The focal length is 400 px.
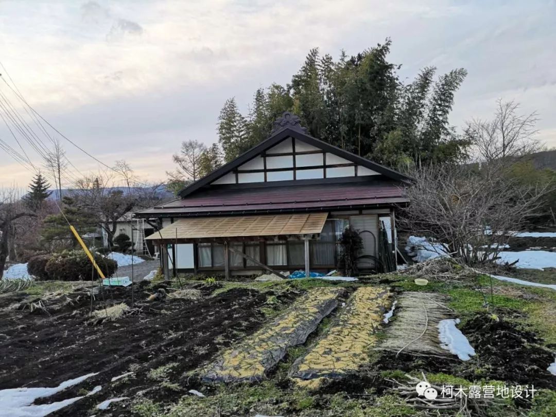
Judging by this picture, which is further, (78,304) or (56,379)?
(78,304)

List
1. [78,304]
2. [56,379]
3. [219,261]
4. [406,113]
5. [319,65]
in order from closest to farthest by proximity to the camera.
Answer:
[56,379] → [78,304] → [219,261] → [406,113] → [319,65]

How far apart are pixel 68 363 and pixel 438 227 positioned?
7.32 m

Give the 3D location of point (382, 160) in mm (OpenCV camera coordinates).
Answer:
(3841, -1765, 14633)

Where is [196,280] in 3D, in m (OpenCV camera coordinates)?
(-1.72, 1.53, 8.48)

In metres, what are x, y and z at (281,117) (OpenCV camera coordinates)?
(0.11, -2.49, 10.92)

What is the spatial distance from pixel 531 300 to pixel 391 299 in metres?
1.71

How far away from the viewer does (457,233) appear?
279 inches

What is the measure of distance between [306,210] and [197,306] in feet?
13.4

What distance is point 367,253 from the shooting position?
9.09 m

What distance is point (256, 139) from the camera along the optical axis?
1806 centimetres

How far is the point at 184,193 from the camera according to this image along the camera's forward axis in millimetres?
11156

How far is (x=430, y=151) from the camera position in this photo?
15.3 meters

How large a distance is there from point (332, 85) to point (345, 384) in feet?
52.7

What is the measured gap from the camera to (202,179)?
11.0m

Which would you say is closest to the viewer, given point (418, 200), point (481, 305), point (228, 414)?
point (228, 414)

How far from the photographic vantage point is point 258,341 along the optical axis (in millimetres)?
3662

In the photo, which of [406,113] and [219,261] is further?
[406,113]

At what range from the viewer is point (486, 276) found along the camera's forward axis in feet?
20.9

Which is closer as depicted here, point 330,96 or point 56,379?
point 56,379

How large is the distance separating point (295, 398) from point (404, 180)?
26.4 ft

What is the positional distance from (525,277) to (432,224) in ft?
7.57

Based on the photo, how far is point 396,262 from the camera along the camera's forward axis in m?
9.05
